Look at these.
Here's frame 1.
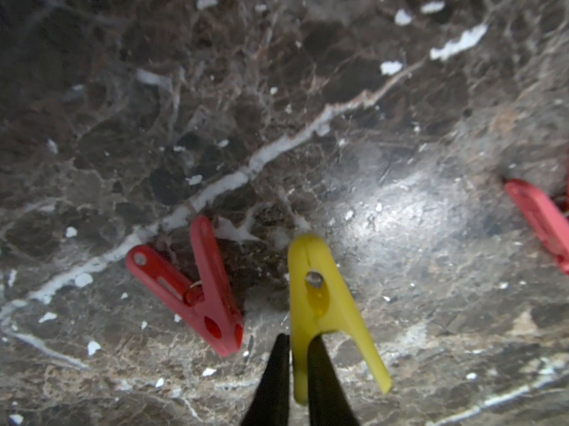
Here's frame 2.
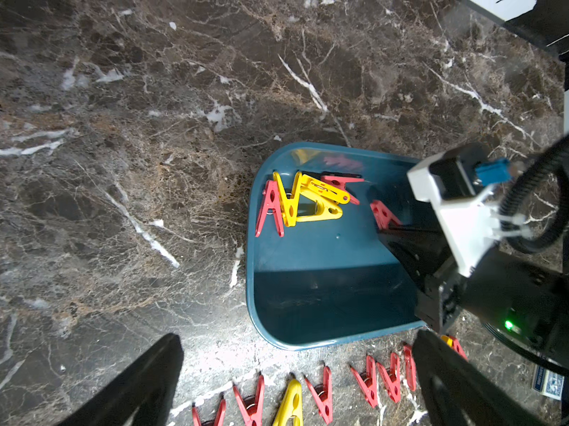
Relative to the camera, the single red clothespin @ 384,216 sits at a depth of 286 mm.
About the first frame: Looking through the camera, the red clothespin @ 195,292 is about 96 mm away.
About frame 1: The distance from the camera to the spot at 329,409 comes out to 61 mm.
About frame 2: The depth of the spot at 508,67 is 413 mm.
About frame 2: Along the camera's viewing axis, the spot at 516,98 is 423 mm out.
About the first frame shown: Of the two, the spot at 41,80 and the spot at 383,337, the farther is the spot at 383,337.
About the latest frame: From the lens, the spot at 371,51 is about 306 mm away.
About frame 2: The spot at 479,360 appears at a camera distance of 388 mm.
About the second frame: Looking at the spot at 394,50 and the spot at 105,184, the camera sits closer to the spot at 105,184.
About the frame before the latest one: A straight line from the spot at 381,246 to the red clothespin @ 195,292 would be 76 mm long.
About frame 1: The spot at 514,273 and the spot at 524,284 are 9 mm apart.
